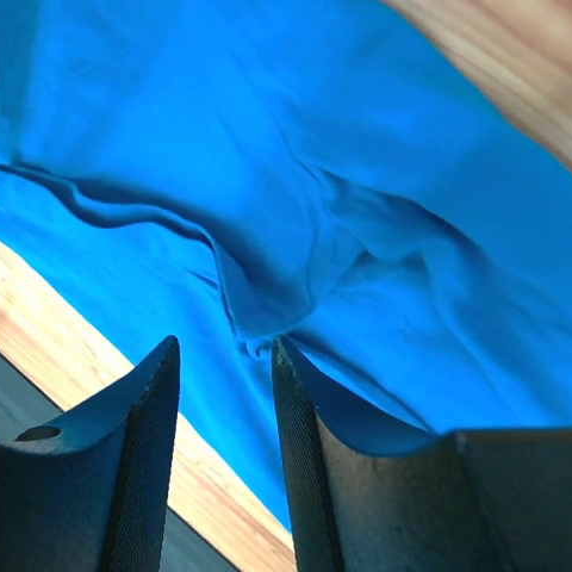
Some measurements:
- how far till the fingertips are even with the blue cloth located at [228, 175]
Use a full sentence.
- Projected onto the approach axis, the distance from the fingertips to the blue cloth located at [228, 175] comes to 74 mm.
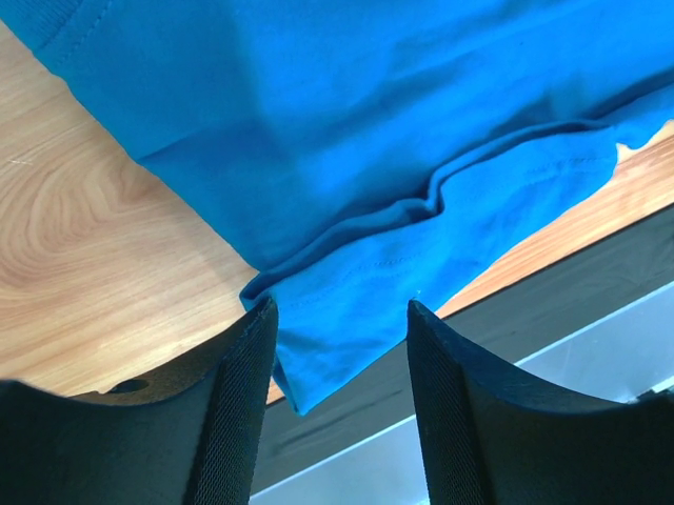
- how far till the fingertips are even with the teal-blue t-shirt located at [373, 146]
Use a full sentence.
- Projected onto the approach axis, the distance from the fingertips to the teal-blue t-shirt located at [373, 146] comes to 44 mm.
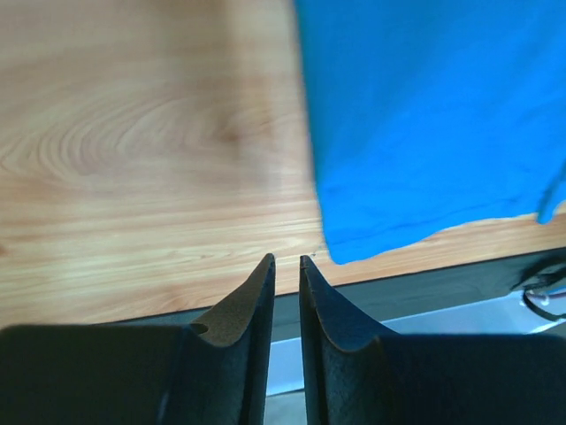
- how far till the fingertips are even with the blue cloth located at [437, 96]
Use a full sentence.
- Projected onto the approach axis, the distance from the fingertips to the blue cloth located at [437, 96] comes to 38 mm.
